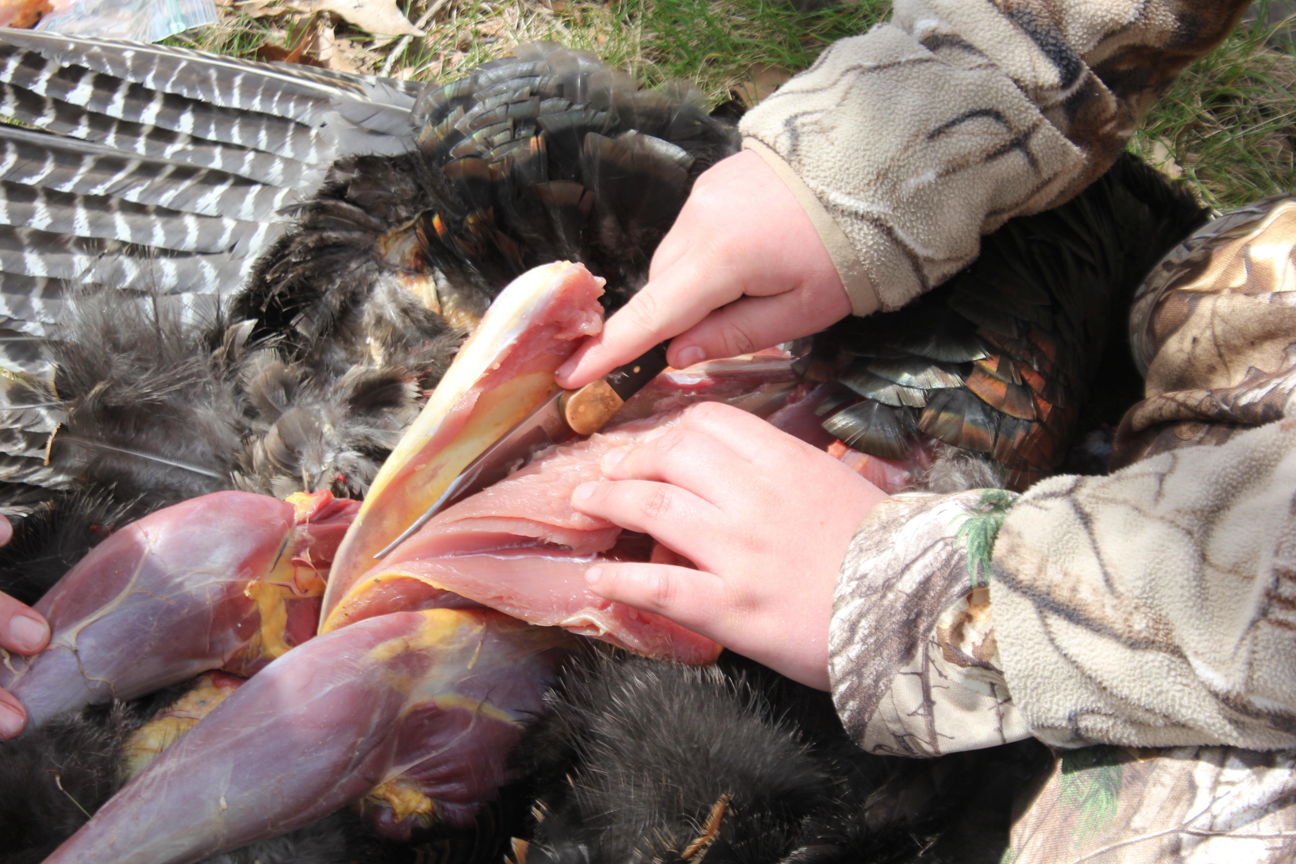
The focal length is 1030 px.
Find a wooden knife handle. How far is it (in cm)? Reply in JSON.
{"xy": [611, 391], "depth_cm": 41.8}
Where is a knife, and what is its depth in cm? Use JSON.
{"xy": [547, 430], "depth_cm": 42.7}
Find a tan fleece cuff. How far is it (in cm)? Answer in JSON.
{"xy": [826, 233], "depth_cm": 38.6}
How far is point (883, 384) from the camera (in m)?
0.427
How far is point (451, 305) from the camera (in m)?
0.519
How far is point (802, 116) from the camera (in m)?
0.397
